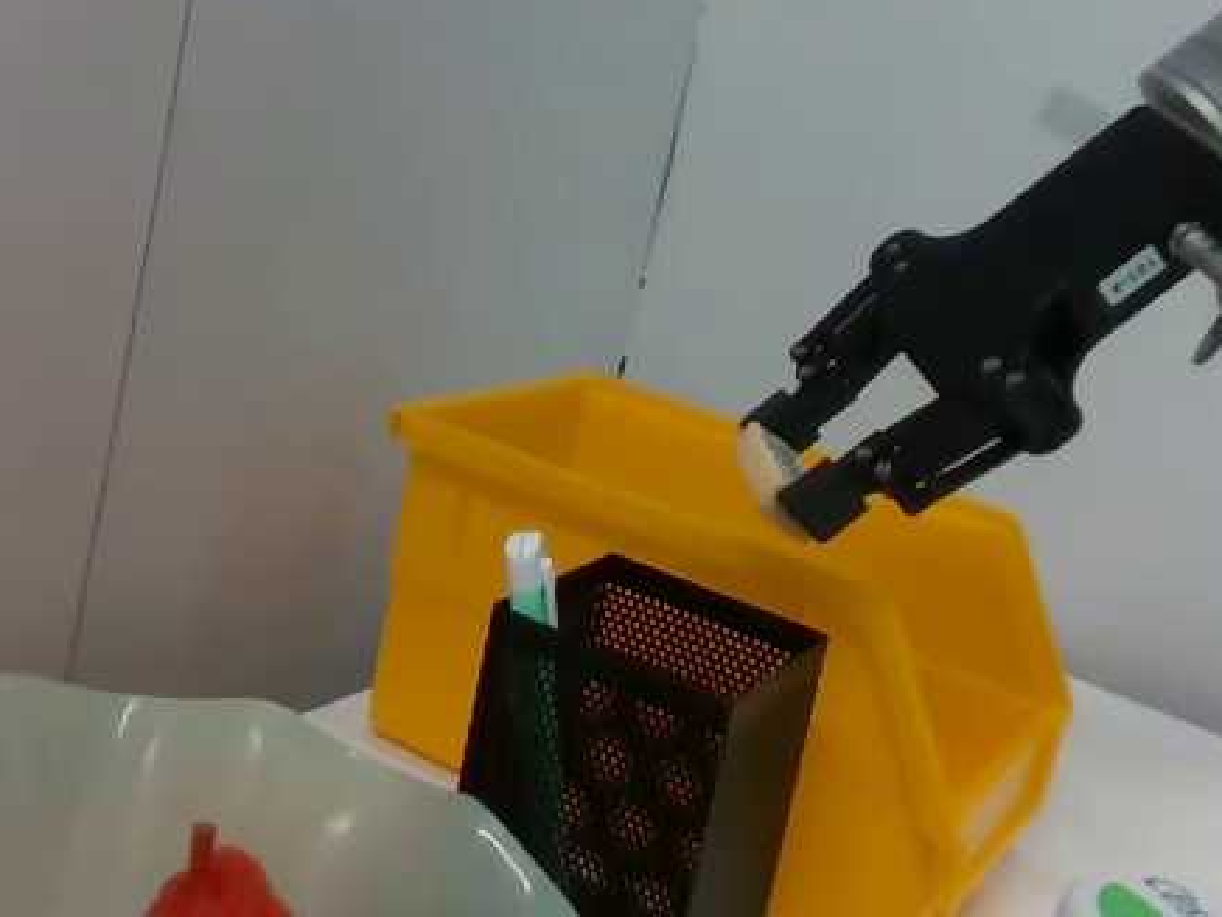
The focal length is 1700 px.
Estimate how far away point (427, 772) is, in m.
0.577
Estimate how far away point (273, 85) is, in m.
0.596
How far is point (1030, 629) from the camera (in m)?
0.602
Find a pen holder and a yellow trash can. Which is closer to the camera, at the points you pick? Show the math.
Pen holder: pixel (640, 727), depth ≈ 42.7 cm
Yellow trash can: pixel (920, 747), depth ≈ 49.0 cm
Compare the depths: 42.7 < 49.0
Closer to the camera: pen holder
